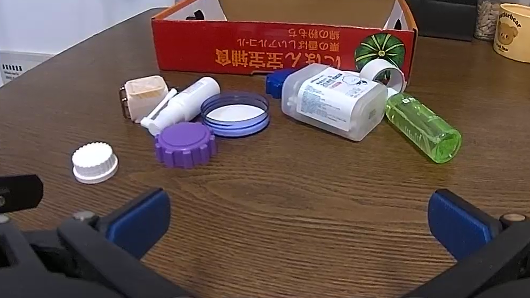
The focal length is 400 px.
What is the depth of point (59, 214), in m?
0.254
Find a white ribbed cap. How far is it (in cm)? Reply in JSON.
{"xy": [93, 161], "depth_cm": 29.5}
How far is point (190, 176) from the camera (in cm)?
30.9
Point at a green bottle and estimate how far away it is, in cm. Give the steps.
Position in the image: (407, 113)
Endpoints: (410, 139), (433, 113)
Size in the image = √((433 − 410)² + (139 − 113)²) = 35 px
Actual size ≈ 3.1 cm
Distance from the camera = focal length × actual size / size in the image = 400 × 3.1 / 35 = 35.4 cm
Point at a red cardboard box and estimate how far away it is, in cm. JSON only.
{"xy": [218, 32], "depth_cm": 47.6}
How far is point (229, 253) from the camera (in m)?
0.238
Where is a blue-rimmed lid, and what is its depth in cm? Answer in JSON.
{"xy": [233, 113], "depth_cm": 39.9}
